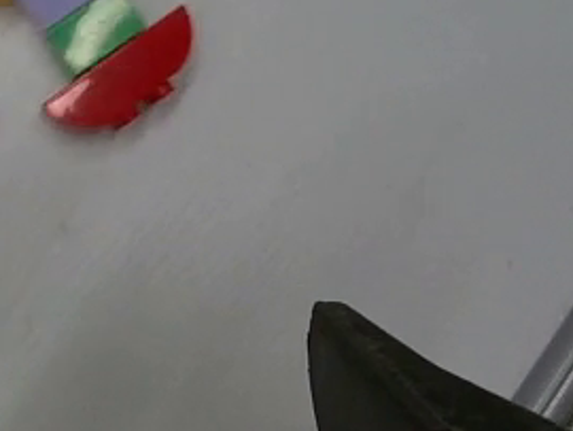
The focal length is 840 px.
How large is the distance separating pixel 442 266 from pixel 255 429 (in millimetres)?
106

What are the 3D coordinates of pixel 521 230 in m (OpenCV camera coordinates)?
(0.099, 0.007, 0.383)

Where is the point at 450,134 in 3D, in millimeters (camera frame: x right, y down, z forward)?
(68, -34, 371)

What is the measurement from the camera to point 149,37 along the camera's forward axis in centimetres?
29.7

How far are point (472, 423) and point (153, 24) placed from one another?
0.23m

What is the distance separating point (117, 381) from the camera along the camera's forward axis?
330 mm

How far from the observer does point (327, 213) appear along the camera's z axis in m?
0.35

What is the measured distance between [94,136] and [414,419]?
250mm

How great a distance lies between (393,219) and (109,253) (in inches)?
4.76

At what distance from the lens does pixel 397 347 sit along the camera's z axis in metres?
0.12

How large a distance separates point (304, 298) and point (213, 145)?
2.92 inches

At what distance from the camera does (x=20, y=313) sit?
0.32m

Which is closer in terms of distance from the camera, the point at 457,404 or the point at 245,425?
the point at 457,404

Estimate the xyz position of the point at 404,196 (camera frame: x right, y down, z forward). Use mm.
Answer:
(48, -8, 365)

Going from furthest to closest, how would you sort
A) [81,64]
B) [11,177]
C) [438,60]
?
[438,60] → [11,177] → [81,64]

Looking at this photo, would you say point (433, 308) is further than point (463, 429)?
Yes

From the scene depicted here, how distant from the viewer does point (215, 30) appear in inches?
13.26

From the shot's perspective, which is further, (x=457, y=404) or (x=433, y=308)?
(x=433, y=308)

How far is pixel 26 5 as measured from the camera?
284mm

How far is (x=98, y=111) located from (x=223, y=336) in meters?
0.11

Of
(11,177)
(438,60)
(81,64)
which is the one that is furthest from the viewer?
(438,60)

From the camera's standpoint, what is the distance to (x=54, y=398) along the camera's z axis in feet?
1.06

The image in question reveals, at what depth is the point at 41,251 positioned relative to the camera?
1.045 feet
